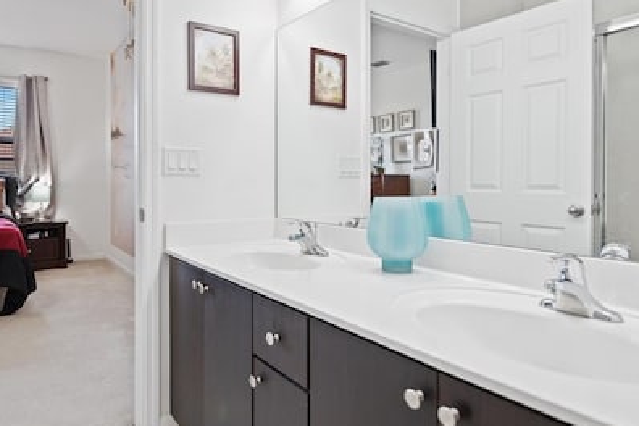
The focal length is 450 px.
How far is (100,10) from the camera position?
3.77 metres

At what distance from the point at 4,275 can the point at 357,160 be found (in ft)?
9.75

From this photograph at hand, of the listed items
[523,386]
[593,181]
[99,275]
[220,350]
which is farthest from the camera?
[99,275]

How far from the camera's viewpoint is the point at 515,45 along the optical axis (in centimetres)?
130

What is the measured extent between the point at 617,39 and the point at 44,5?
428cm

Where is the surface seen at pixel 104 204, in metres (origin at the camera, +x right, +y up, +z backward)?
(-2.79, 0.12, -5.43)

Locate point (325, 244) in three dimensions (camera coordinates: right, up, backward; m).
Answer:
(0.01, -0.13, -1.93)

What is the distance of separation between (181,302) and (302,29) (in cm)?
131

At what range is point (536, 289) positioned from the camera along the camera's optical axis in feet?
4.07

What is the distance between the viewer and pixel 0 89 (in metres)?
4.72

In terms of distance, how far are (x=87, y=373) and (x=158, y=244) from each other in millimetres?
1117

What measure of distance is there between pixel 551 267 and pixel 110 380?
7.05ft

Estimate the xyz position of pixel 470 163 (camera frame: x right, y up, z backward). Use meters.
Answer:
(0.44, 0.15, -1.41)

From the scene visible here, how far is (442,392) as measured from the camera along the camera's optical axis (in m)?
0.78

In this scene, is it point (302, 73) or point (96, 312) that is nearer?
point (302, 73)

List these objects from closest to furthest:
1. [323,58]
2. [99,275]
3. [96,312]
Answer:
[323,58], [96,312], [99,275]

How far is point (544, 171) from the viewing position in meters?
1.26

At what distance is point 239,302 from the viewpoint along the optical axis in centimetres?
133

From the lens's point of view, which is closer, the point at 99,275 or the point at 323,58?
the point at 323,58

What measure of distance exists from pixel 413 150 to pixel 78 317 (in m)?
2.95

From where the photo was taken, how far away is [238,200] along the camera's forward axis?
204 cm

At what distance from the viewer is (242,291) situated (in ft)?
4.29

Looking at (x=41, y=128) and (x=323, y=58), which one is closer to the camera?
(x=323, y=58)
